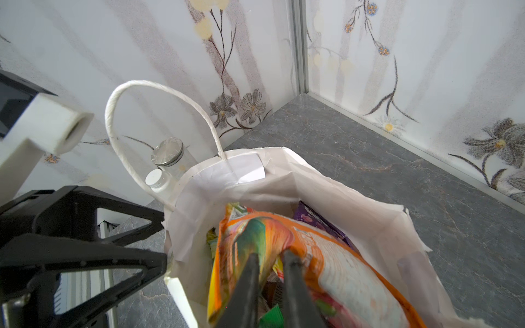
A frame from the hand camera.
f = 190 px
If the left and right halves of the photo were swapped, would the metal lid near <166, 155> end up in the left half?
no

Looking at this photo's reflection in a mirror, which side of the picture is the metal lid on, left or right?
right

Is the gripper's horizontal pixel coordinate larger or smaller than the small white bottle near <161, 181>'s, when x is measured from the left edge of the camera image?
larger

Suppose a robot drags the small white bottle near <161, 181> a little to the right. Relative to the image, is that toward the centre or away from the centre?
toward the centre

